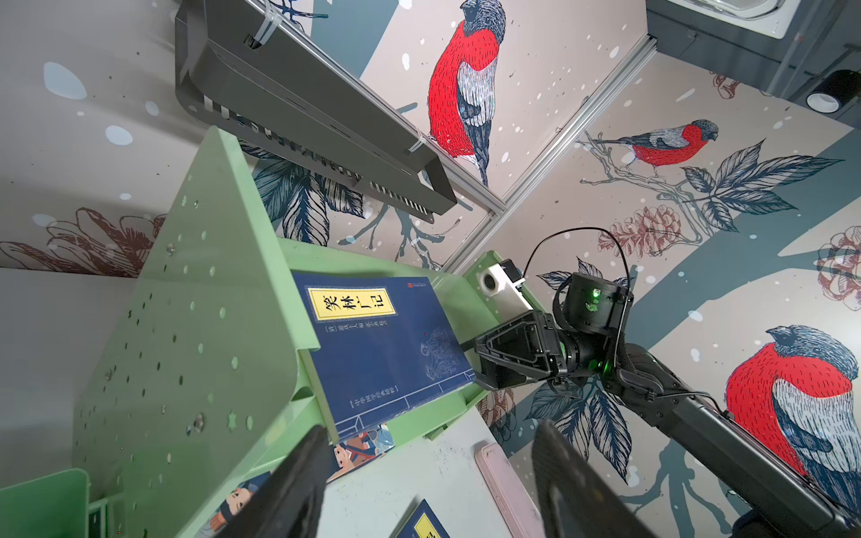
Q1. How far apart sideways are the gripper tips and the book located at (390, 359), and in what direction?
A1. 3.3 cm to the left

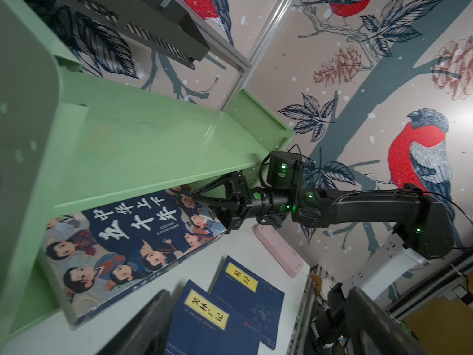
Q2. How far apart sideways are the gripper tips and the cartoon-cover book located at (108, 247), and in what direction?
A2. 17.8 cm to the left

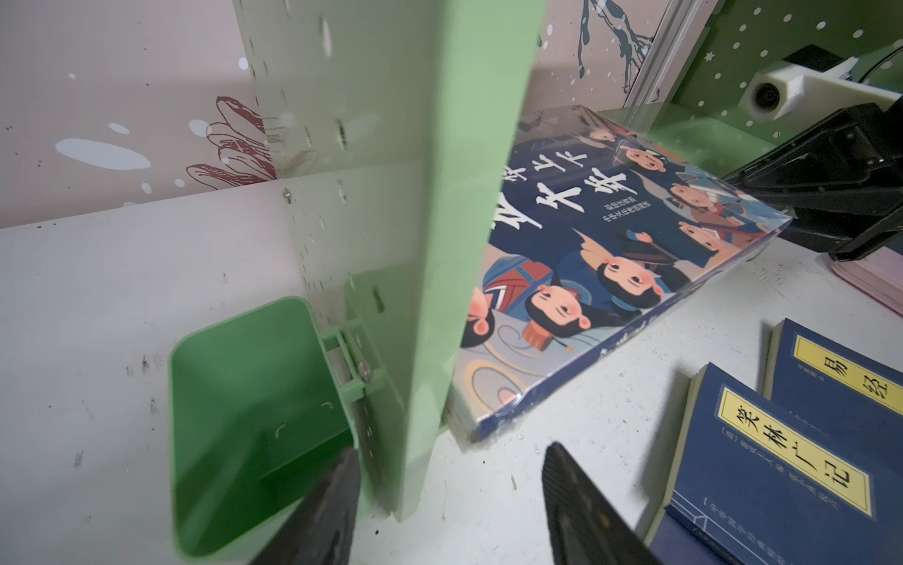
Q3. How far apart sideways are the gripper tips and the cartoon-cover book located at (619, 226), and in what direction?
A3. 8.7 cm to the right

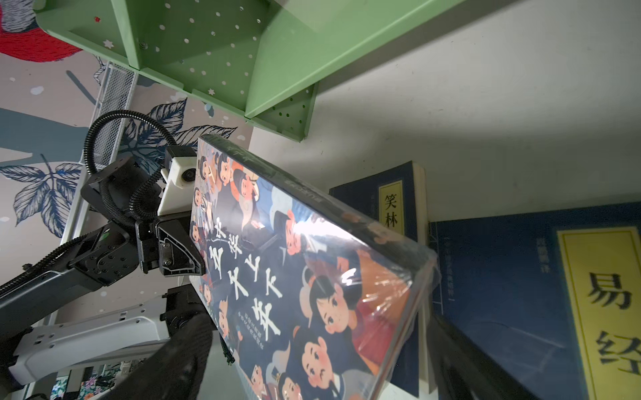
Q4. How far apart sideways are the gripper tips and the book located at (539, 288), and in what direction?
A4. 14.2 cm to the right

